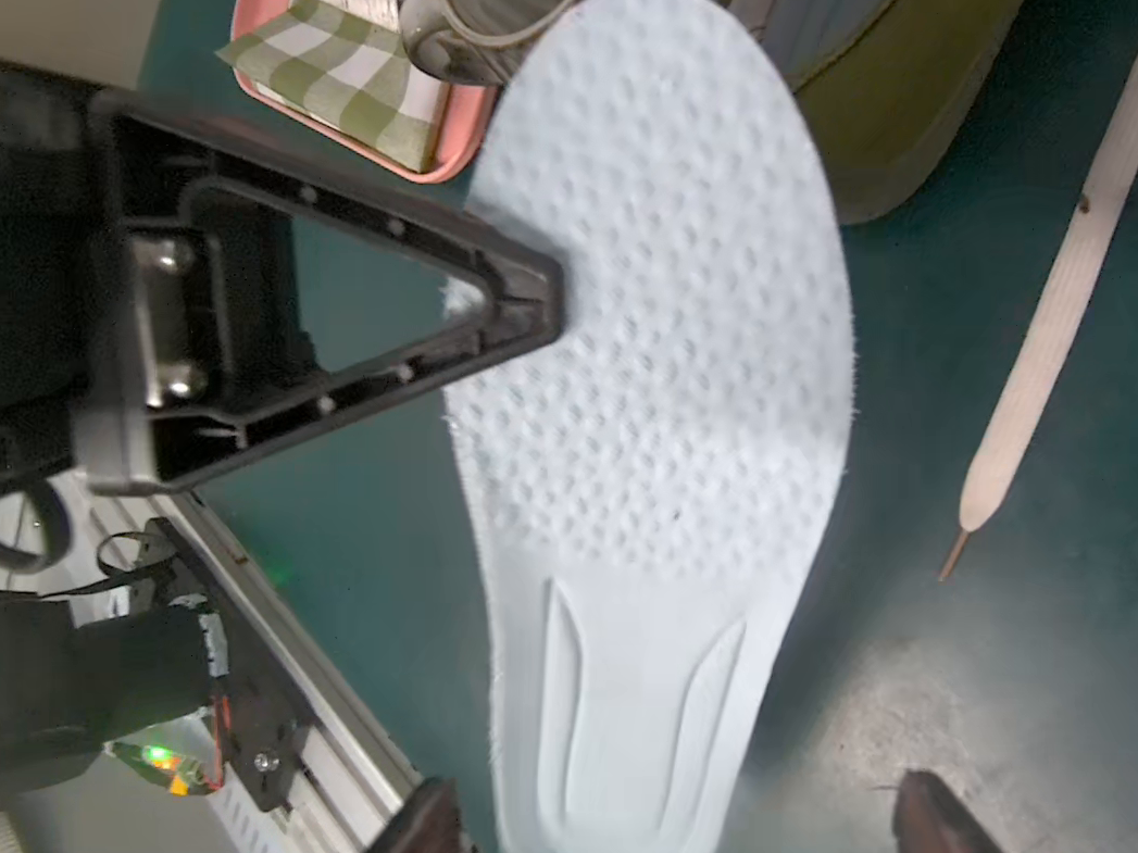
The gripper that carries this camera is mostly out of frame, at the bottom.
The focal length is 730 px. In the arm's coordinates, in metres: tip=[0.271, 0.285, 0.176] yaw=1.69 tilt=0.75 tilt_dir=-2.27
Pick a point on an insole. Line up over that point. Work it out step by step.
Insole: pixel (653, 444)
Going straight down, the gripper lands at: (934, 608)
Gap right in the picture ≈ -0.033 m
Gap up in the picture ≈ 0.047 m
Picture right, in the arm's axes = (cos(yaw), sin(yaw)) = (cos(1.69), sin(1.69)) = (-0.119, 0.993)
Picture up, in the arm's axes = (-sin(yaw), cos(yaw)) = (-0.993, -0.119)
Move = gap right × picture right + gap up × picture up = -0.033 × (-0.119, 0.993) + 0.047 × (-0.993, -0.119) = (-0.043, -0.038) m
Target = tip + move = (0.271, 0.285) + (-0.043, -0.038) = (0.228, 0.247) m
Length of the move = √((-0.043)² + (-0.038)²) = 0.057 m
Already lined up (within 0.02 m)? 0.057 ≥ 0.02, so no
